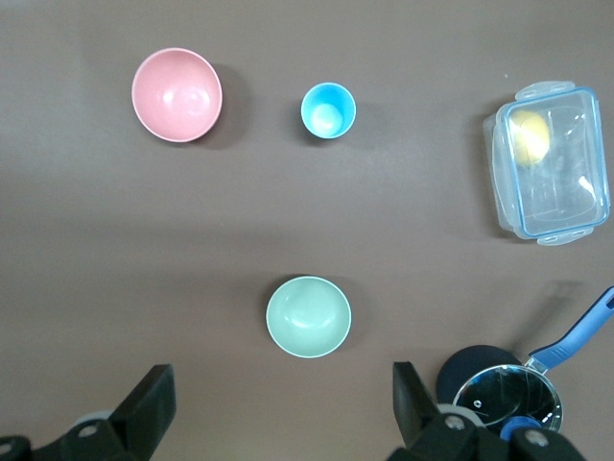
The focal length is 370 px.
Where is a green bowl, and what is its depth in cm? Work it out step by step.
Pixel: (308, 311)
Opposite edges: (279, 287), (338, 346)
Size in the image = sqrt((338 - 279)**2 + (346 - 287)**2) = 83 px
Physical size ~ 13.6 cm
Depth = focal length * physical size / size in the image = 370 * 13.6 / 83 = 60.6 cm
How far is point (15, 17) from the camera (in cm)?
58.8
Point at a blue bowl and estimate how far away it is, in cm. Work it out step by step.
Pixel: (329, 106)
Opposite edges: (328, 83), (328, 138)
Size in the image = 138 - 83 = 55 px
Physical size ~ 8.5 cm
Depth = focal length * physical size / size in the image = 370 * 8.5 / 55 = 57.2 cm
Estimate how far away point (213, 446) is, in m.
0.673
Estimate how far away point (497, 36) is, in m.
0.574
